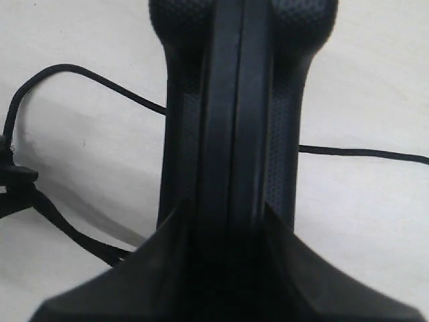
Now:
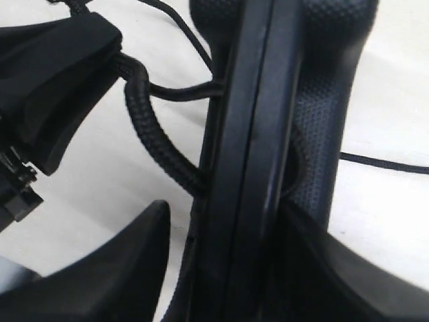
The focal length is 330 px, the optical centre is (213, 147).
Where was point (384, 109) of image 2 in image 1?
[315, 97]
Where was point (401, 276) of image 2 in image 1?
[349, 254]
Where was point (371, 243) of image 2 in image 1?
[318, 227]
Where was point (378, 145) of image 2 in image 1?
[313, 133]
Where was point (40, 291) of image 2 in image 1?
on the gripper
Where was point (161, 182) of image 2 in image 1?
[106, 195]
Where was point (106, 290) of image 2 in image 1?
on the gripper
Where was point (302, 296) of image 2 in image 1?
on the gripper
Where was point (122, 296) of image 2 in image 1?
on the gripper
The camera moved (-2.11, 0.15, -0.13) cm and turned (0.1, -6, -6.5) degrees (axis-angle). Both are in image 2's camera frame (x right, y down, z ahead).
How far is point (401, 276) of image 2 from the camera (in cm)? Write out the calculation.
Same point in image 1: (349, 254)
Lens distortion: small
Corrected for the turn = (349, 254) rotated by (-0.1, 6, 6.5) degrees = (377, 277)
Parallax in x = 377 - 401 = -24 px
Pixels from centre = 377 - 213 = 164 px
Depth = (focal length * move right - pixels from centre * move ahead) / parallax = (330 * (-2.11) - 164 * (-0.13)) / (-24) = (-696.3 - (-21.32)) / (-24) = -674.98 / (-24) = 28.1 cm
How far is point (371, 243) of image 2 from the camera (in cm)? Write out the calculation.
Same point in image 1: (318, 227)
Lens distortion: small
Corrected for the turn = (318, 227) rotated by (-0.1, 6, 6.5) degrees = (347, 245)
Parallax in x = 347 - 371 = -24 px
Pixels from centre = 347 - 213 = 134 px
Depth = (focal length * move right - pixels from centre * move ahead) / parallax = (330 * (-2.11) - 134 * (-0.13)) / (-24) = (-696.3 - (-17.42)) / (-24) = -678.88 / (-24) = 28.3 cm
